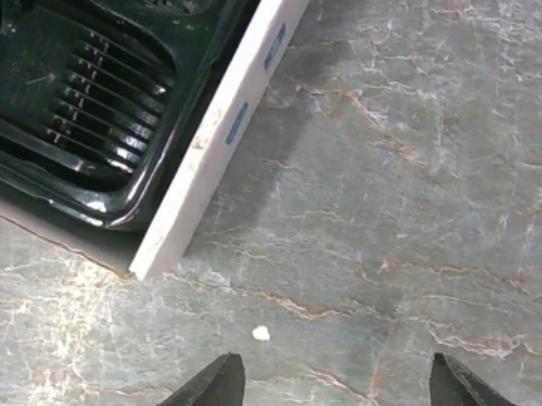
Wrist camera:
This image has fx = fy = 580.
### The white box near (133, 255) - right of the hand or not? (yes/no)
No

